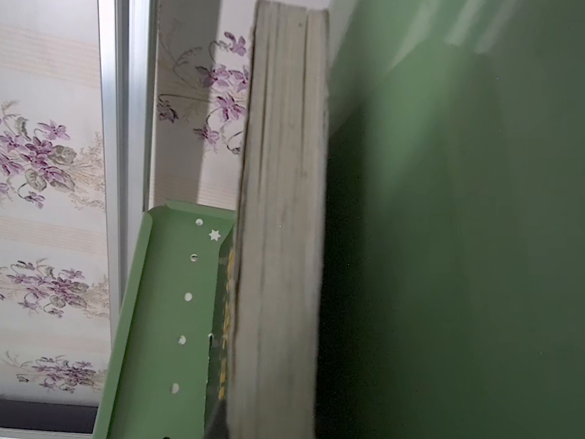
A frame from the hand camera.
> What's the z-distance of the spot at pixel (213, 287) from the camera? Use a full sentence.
Seen from the camera, the spot at pixel (213, 287) lies at a depth of 0.321 metres.
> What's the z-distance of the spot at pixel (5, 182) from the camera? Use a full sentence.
Seen from the camera, the spot at pixel (5, 182) lies at a depth of 0.391 metres.
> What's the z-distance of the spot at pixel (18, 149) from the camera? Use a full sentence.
Seen from the camera, the spot at pixel (18, 149) lies at a depth of 0.366 metres.
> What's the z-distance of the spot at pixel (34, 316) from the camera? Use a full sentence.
Seen from the camera, the spot at pixel (34, 316) lies at a depth of 0.556 metres.
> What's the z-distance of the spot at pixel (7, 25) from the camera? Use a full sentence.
Seen from the camera, the spot at pixel (7, 25) lies at a depth of 0.285 metres.
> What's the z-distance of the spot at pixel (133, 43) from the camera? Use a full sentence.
Seen from the camera, the spot at pixel (133, 43) lies at a depth of 0.229 metres.
